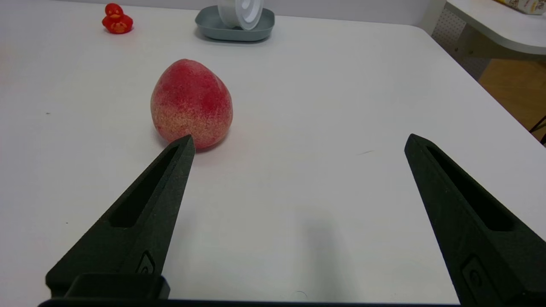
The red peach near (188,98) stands 7 cm high.
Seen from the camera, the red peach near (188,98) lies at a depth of 22 cm.
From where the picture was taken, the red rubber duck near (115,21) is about 45 cm away.
